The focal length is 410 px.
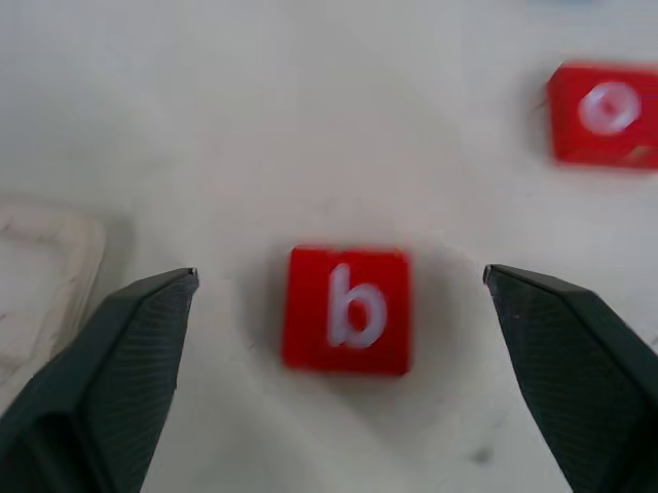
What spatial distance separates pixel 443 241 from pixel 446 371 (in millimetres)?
35

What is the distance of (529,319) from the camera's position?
0.08 metres

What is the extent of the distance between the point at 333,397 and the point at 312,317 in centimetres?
2.2

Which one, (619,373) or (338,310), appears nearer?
(619,373)

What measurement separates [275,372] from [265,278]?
25 mm

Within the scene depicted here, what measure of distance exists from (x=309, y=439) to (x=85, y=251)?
0.254ft

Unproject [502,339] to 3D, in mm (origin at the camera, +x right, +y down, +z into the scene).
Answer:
(46, 24, 103)

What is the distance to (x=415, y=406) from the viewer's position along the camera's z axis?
101mm

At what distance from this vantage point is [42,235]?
110 mm

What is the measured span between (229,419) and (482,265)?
0.08m

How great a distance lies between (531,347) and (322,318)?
0.150ft

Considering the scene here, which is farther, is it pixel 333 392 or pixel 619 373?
pixel 333 392

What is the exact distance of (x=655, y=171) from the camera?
0.12 metres

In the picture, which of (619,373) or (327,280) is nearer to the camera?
(619,373)

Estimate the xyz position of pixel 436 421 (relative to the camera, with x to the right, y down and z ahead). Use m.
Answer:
(0.028, 0.043, 0.099)

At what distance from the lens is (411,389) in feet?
0.34

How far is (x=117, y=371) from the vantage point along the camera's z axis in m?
0.06

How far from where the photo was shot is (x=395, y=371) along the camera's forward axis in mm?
95

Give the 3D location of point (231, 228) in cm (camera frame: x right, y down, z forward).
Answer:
(-2.6, -0.5, 11.6)

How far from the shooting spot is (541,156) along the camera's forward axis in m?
0.12

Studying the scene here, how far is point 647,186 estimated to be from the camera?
11.8 cm
